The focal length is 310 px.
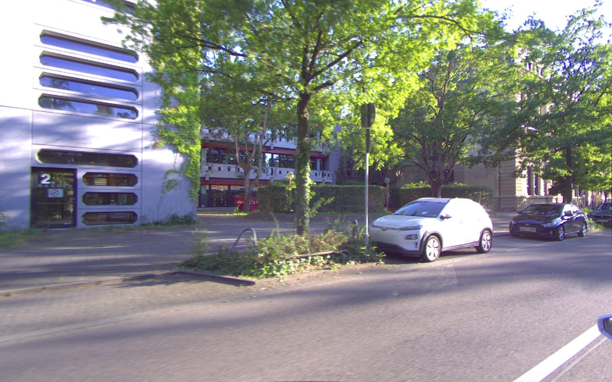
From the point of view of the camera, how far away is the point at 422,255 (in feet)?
25.6

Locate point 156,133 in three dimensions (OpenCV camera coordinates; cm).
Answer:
(-656, -248, 1353)

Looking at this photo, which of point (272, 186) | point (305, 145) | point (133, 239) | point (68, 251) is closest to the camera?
point (305, 145)

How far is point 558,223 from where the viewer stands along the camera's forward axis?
1265 centimetres

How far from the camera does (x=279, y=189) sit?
20182 millimetres

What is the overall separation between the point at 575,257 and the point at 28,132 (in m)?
17.5

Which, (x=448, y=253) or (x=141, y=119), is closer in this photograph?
(x=448, y=253)

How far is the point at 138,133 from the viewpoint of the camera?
13.2 metres

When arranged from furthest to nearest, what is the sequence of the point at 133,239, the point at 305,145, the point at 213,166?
the point at 213,166
the point at 133,239
the point at 305,145

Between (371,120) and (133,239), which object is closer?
(371,120)

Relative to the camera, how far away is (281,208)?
65.7 feet

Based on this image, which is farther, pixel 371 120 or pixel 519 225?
pixel 519 225

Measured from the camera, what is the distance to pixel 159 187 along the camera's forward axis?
44.6 feet

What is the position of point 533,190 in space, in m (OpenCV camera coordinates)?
(29.41, -0.32, 41.02)

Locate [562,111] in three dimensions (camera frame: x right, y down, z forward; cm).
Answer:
(1251, -385, 1542)

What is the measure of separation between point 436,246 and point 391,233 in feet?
4.20

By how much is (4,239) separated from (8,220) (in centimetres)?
227

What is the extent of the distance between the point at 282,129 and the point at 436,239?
2547 cm

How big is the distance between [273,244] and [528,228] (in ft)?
37.4

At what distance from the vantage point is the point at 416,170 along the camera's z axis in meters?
48.2

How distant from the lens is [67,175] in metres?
12.0

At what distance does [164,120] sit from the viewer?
13.7 metres

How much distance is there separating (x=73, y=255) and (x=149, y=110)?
24.8 feet
